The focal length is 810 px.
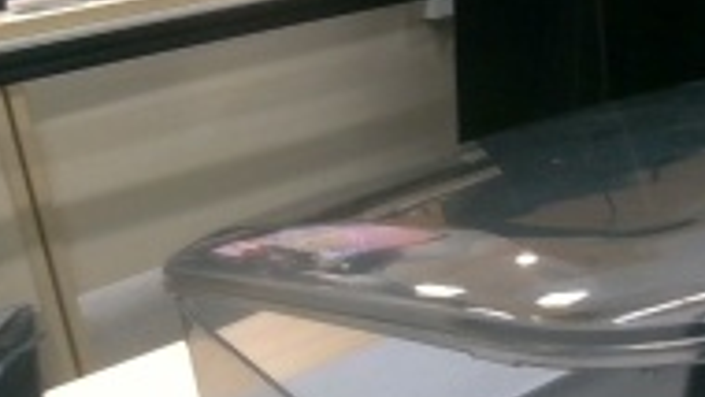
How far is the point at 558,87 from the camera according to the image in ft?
4.88

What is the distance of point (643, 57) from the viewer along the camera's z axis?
142.0 cm

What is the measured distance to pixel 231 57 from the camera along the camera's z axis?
1.52 metres

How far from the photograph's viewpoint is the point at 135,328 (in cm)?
179.1

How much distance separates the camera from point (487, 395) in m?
0.32

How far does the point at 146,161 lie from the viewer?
147.3 centimetres

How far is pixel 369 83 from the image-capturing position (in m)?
1.72

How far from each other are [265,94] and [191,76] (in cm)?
16.1

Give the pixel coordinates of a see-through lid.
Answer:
[643,224]

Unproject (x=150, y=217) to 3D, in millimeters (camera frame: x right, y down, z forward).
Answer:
(-384, 36, 1504)

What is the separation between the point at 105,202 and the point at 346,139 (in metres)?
0.53

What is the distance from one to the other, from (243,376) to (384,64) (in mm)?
1589

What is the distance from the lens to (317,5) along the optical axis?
3.844ft

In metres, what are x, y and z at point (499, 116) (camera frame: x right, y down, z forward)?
(0.254, -0.139, 1.478)

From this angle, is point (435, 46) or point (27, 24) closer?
point (27, 24)

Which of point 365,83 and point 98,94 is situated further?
point 365,83

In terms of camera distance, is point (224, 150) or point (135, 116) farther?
point (224, 150)

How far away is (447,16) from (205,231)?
0.70m
